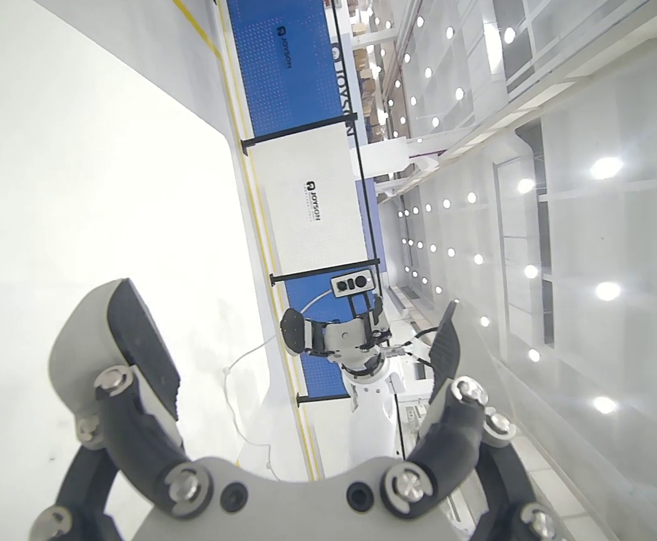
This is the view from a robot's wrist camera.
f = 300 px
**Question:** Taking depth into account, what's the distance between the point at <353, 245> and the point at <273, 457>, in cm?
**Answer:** 206.7 centimetres

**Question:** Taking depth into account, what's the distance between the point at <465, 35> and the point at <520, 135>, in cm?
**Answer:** 180.6 centimetres

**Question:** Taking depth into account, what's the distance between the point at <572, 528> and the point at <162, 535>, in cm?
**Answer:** 570.4 centimetres

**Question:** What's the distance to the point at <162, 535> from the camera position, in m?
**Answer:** 0.048 metres

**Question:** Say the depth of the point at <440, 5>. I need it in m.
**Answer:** 5.191 metres

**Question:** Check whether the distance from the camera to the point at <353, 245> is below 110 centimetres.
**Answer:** no

